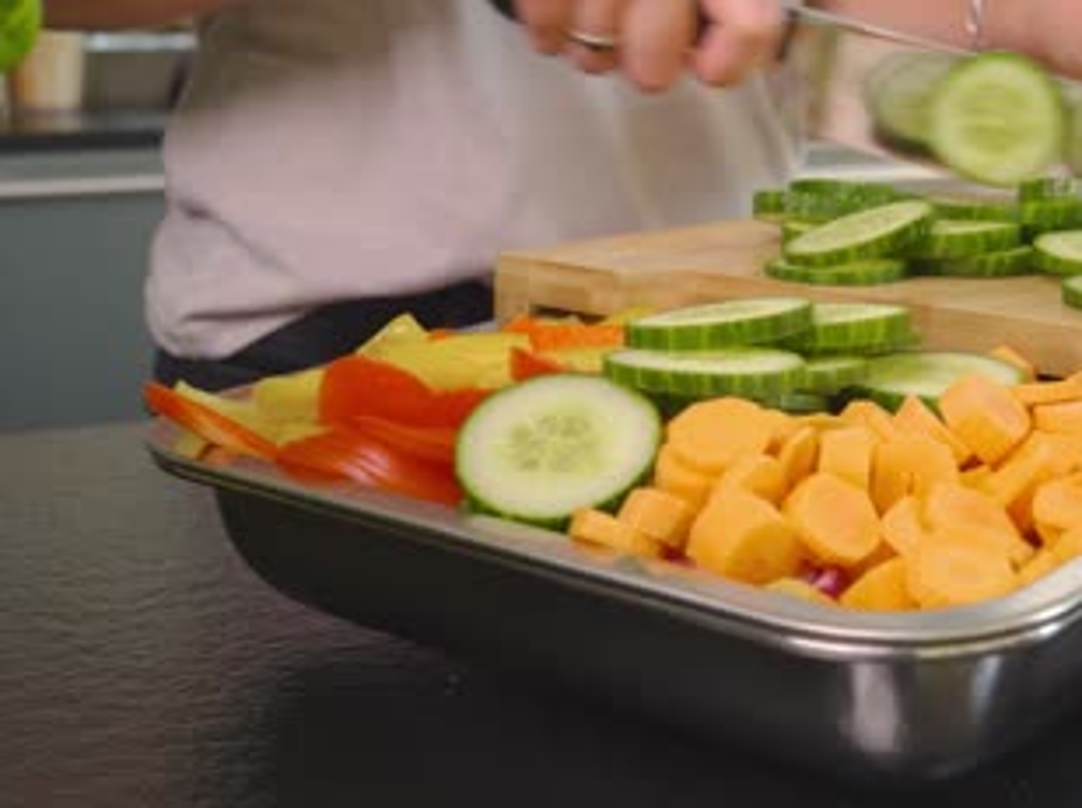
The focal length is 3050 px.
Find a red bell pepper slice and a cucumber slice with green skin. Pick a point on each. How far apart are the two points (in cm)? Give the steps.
Red bell pepper slice: at (369, 466), depth ≈ 77.0 cm
Cucumber slice with green skin: at (555, 449), depth ≈ 75.9 cm
Gap across the image ≈ 4.8 cm
Depth gap = 77.0 - 75.9 = 1.1 cm
Straight-line distance = √(gap across the image² + depth gap²) = √(4.8² + 1.1²) = 4.9 cm
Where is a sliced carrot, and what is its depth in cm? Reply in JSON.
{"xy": [744, 540], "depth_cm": 71.8}
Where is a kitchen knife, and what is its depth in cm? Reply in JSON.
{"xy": [901, 85], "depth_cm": 113.0}
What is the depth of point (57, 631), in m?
0.815
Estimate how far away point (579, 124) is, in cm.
115.6
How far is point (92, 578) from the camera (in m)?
0.859
